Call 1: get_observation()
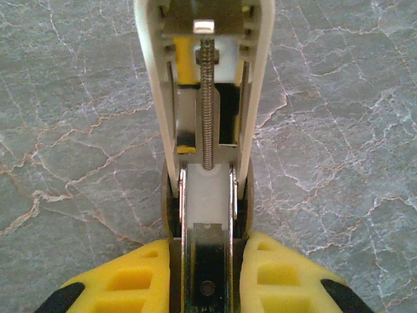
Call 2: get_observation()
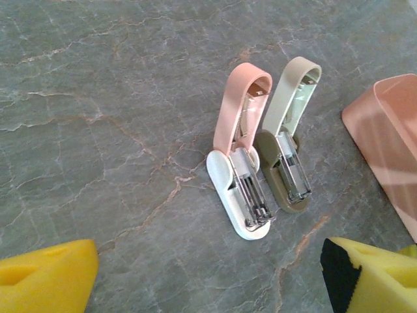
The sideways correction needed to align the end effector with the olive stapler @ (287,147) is 6.1 centimetres to the right.
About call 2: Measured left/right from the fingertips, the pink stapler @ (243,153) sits 2.3 centimetres to the right.
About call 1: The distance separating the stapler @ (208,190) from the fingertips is 3.0 centimetres.
